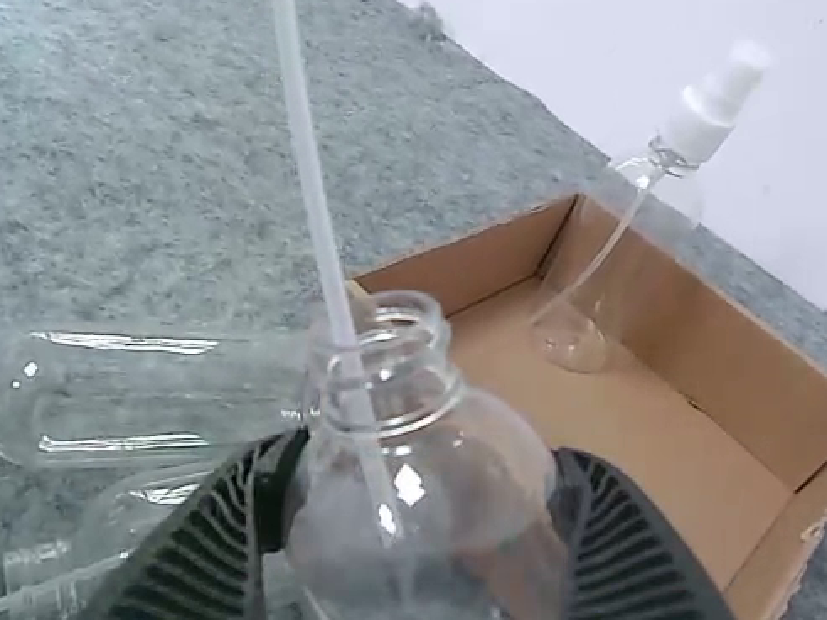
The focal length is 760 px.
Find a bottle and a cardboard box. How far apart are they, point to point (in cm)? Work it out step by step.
Bottle: at (588, 300), depth ≈ 32.5 cm
Cardboard box: at (741, 442), depth ≈ 34.0 cm
Difference across the image ≈ 9.5 cm
Depth difference = 34.0 − 32.5 = 1.5 cm
Distance = √(difference across the image² + depth difference²) = √(9.5² + 1.5²) = 9.6 cm
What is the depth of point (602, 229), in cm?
30.6
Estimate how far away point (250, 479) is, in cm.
10.9
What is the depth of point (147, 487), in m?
0.232
